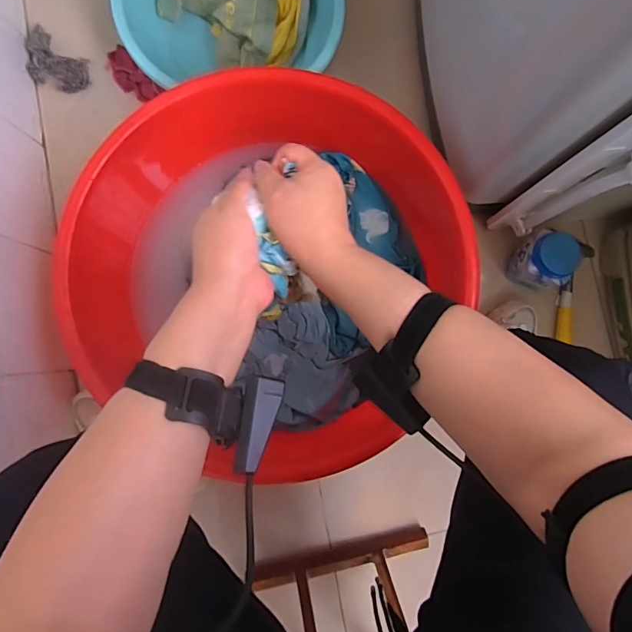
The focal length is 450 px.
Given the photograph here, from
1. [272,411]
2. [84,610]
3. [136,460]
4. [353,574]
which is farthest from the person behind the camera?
[353,574]

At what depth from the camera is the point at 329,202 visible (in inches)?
14.23

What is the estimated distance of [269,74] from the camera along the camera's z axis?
659mm

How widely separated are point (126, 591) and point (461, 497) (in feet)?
0.976

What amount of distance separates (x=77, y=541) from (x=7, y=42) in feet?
2.777

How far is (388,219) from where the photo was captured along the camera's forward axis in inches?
30.24

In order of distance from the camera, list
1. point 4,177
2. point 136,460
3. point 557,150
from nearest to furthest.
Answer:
1. point 136,460
2. point 557,150
3. point 4,177

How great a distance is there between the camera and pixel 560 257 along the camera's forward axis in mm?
714

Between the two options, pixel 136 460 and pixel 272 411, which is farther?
pixel 272 411

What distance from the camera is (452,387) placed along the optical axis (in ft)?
1.010

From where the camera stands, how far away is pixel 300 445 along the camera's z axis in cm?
69.1

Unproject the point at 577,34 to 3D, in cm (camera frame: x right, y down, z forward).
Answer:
(25.8, -27.6, 41.9)

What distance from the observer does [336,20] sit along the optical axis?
729 mm

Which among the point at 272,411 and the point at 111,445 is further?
the point at 272,411

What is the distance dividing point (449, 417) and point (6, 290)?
63.8 cm

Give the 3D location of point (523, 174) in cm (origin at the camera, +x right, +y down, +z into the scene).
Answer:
(30.0, -20.3, 62.2)

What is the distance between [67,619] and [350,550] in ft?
1.949

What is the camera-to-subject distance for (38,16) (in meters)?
0.820

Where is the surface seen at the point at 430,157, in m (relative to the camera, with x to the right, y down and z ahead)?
(0.169, -0.231, 0.640)

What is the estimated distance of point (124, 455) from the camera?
0.276 meters

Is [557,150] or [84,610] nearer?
[84,610]

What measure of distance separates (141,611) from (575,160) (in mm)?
622

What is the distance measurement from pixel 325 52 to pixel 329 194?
0.505m
